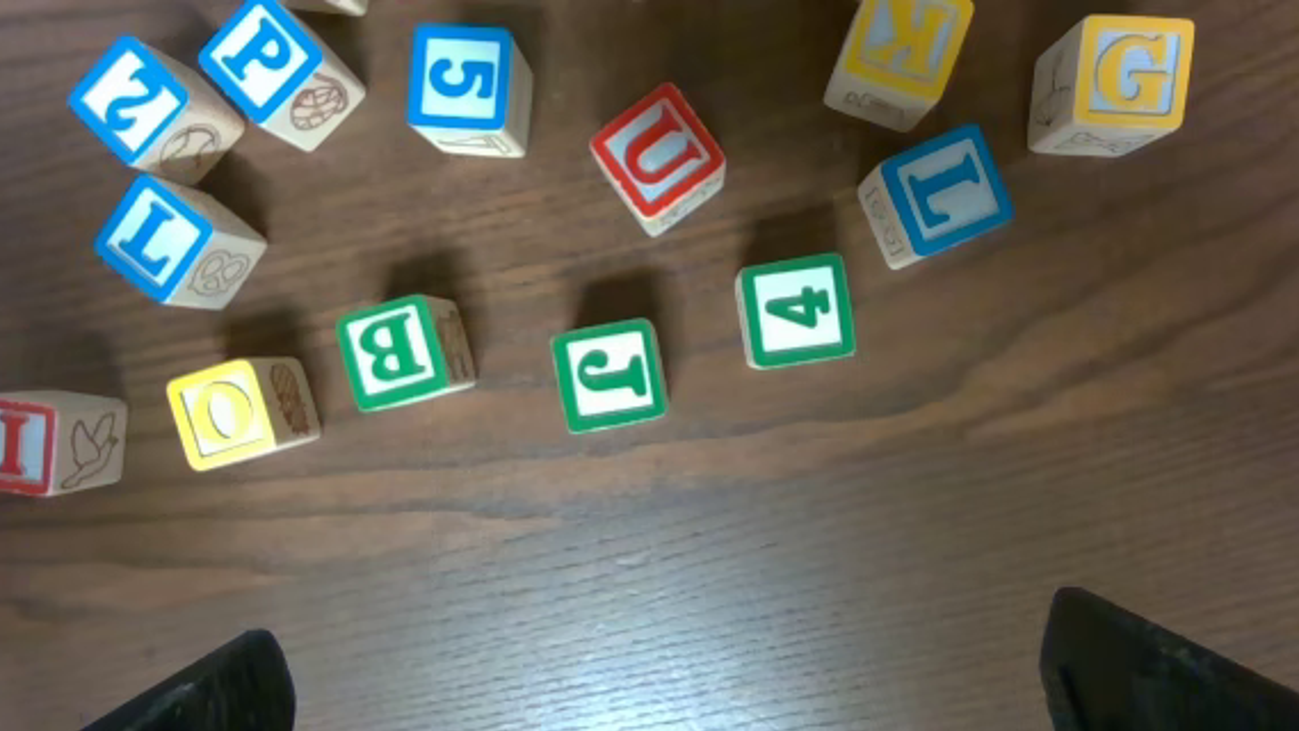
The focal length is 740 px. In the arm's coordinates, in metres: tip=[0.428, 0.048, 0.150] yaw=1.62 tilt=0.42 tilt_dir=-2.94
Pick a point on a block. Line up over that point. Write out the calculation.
Block: at (658, 151)
Spot straight below the gripper: (677, 506)
Offset right in the image ≈ -0.005 m
Offset up in the image ≈ 0.108 m
Image right, in the arm's axes = (cos(yaw), sin(yaw)) = (cos(1.62), sin(1.62)) = (-0.049, 0.999)
Image up, in the arm's axes = (-sin(yaw), cos(yaw)) = (-0.999, -0.049)
Move = offset right × image right + offset up × image up = -0.005 × (-0.049, 0.999) + 0.108 × (-0.999, -0.049) = (-0.108, -0.010) m
Target = tip + move = (0.428, 0.048) + (-0.108, -0.010) = (0.320, 0.038) m
Length of the move = √((-0.108)² + (-0.010)²) = 0.108 m
Lined up before moving (within 0.02 m)? 0.108 ≥ 0.02, so no
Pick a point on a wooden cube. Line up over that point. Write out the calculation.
Wooden cube: at (44, 453)
Spot straight below the gripper: (677, 506)
Offset right in the image ≈ -0.201 m
Offset up in the image ≈ 0.018 m
Image right, in the arm's axes = (cos(yaw), sin(yaw)) = (cos(1.62), sin(1.62)) = (-0.049, 0.999)
Image up, in the arm's axes = (-sin(yaw), cos(yaw)) = (-0.999, -0.049)
Move = offset right × image right + offset up × image up = -0.201 × (-0.049, 0.999) + 0.018 × (-0.999, -0.049) = (-0.008, -0.202) m
Target = tip + move = (0.428, 0.048) + (-0.008, -0.202) = (0.420, -0.154) m
Length of the move = √((-0.008)² + (-0.202)²) = 0.202 m
Lined up before moving (within 0.02 m)? 0.202 ≥ 0.02, so no
